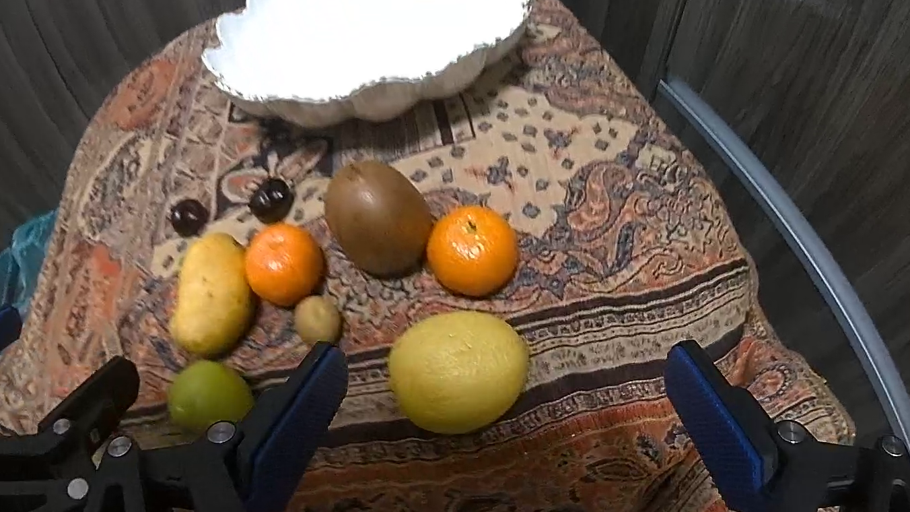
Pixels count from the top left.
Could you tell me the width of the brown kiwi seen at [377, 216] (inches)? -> 1.9 inches
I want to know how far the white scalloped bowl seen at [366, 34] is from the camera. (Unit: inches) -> 14.0 inches
